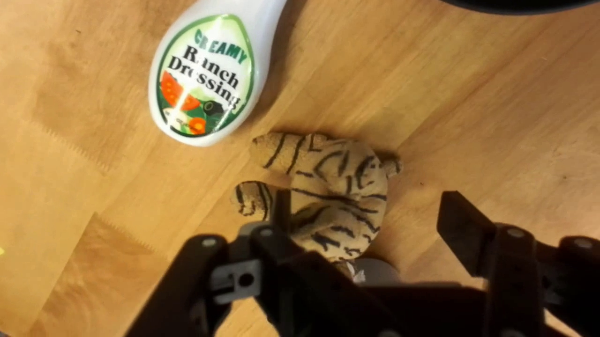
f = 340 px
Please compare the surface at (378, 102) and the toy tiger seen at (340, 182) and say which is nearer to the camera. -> the toy tiger seen at (340, 182)
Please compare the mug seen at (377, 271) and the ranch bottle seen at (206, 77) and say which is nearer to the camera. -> the ranch bottle
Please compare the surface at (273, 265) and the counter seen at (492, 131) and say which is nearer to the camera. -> the surface at (273, 265)
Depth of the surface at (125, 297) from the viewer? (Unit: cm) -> 33.6 cm
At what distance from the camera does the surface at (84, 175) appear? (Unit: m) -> 0.277 m
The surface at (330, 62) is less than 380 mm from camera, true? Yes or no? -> yes
